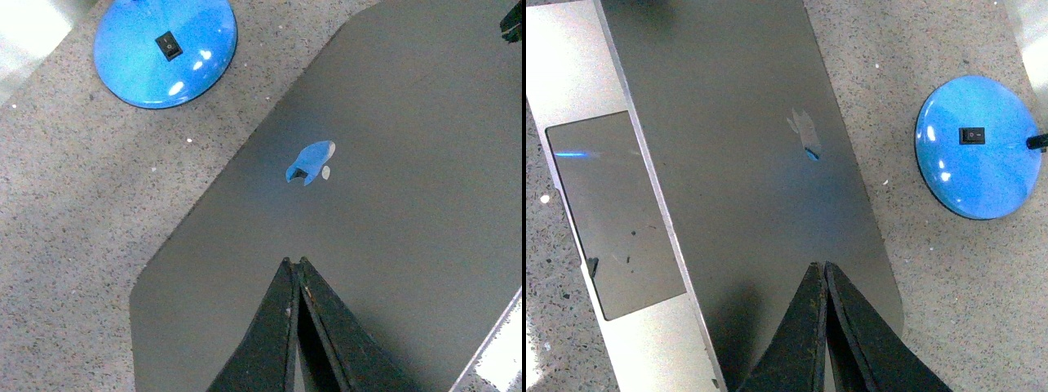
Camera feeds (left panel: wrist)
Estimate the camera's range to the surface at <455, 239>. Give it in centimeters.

11.4 cm

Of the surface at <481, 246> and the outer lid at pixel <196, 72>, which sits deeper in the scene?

The outer lid at pixel <196, 72>

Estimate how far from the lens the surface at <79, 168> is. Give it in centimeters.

29.7 cm

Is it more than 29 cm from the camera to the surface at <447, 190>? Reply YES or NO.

NO

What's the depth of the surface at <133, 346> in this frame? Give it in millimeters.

244 mm

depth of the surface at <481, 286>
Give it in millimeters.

100 mm

